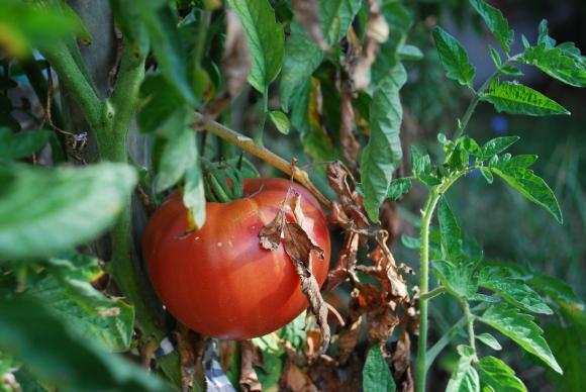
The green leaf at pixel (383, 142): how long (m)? Approx. 0.073 m.
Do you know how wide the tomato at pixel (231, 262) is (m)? Approx. 0.092 m.
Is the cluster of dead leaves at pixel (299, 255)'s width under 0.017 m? No.
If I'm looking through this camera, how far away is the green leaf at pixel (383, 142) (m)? Approx. 0.510 m.
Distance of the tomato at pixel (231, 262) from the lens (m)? Approx. 0.544 m.
